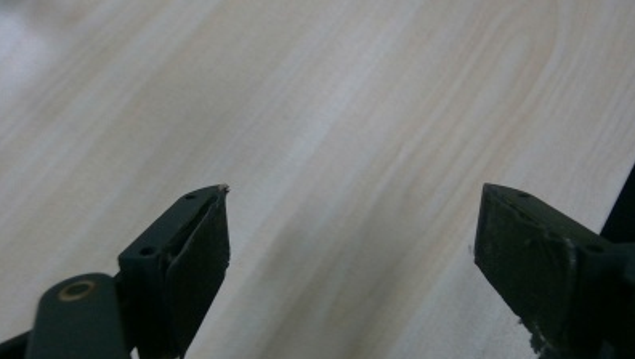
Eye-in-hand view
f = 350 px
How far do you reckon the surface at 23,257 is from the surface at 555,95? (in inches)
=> ~9.0 in
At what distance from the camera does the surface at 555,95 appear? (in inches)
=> Approximately 5.7 in.
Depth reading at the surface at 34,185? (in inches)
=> Looks like 5.8 in.
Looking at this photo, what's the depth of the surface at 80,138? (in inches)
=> 6.0 in, roughly.
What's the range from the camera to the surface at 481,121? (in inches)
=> 5.7 in.
